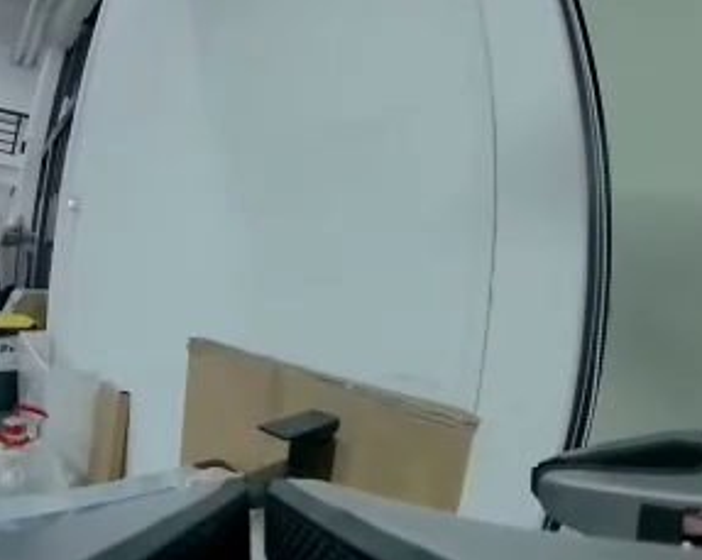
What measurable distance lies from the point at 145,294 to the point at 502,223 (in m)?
0.940

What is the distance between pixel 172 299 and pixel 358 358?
0.568 metres

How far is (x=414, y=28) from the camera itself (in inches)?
20.44

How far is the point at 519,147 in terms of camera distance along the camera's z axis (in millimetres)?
405

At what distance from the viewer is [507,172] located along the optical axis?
0.413 m

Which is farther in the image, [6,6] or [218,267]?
[6,6]

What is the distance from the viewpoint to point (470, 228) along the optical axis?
1.458 feet

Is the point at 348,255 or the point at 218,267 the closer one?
the point at 348,255

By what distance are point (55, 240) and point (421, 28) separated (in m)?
2.342

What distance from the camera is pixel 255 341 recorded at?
2.123 ft

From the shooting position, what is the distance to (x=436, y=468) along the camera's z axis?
1.322 feet

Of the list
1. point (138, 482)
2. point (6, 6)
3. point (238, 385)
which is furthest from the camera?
point (6, 6)

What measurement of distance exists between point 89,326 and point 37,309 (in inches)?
57.57

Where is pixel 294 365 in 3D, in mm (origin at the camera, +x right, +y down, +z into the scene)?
(-88, 139, 580)

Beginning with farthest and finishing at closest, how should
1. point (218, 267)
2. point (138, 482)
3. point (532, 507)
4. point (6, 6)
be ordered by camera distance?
point (6, 6) > point (218, 267) > point (138, 482) > point (532, 507)

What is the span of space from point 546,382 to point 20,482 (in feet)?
3.593

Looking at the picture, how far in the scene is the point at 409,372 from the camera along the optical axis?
46.9cm

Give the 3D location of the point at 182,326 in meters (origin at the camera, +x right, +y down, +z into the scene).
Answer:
(-0.399, 0.110, 0.809)

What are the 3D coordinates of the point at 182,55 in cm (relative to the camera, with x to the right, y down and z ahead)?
(-50.5, -73.9, 100.3)

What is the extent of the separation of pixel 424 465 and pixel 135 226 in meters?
1.084

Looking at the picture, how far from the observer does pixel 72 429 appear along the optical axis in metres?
0.971

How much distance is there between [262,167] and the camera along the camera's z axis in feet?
2.279

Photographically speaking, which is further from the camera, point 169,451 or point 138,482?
point 169,451
